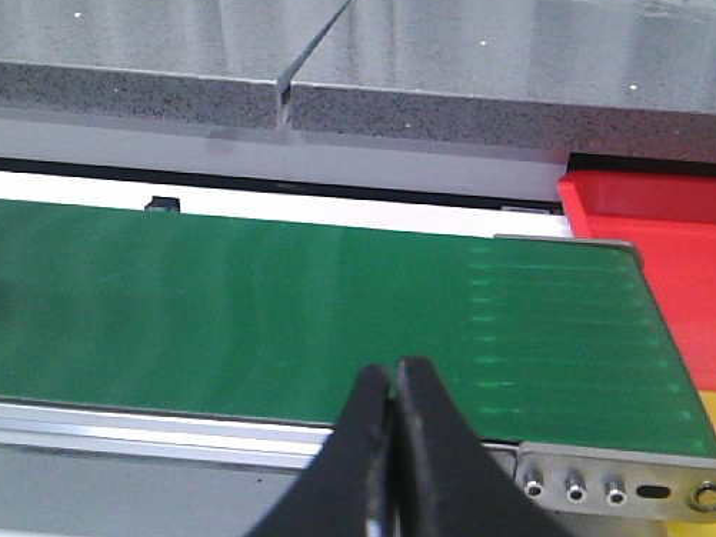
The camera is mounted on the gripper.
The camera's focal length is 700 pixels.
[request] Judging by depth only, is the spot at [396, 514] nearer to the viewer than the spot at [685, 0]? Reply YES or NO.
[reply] YES
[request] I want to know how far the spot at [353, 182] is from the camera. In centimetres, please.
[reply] 57.2 centimeters
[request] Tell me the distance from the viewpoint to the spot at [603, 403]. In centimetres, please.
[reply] 27.2 centimeters
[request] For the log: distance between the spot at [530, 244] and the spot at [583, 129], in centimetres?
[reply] 17.8 centimeters
